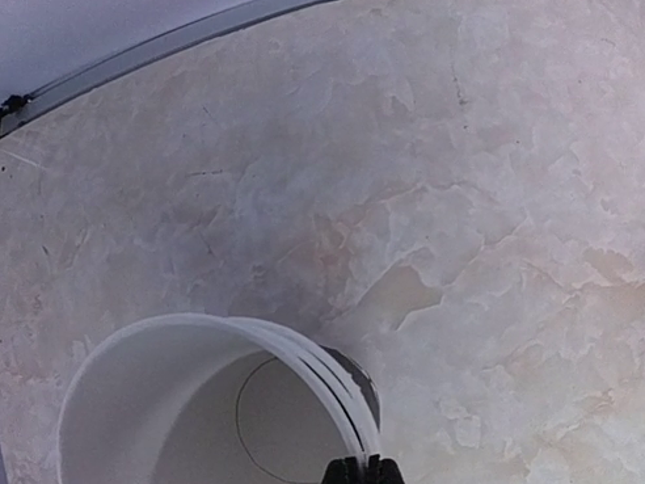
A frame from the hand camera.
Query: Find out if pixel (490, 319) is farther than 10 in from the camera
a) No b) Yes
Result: a
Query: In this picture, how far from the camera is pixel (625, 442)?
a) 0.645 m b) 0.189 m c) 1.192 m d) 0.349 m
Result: b
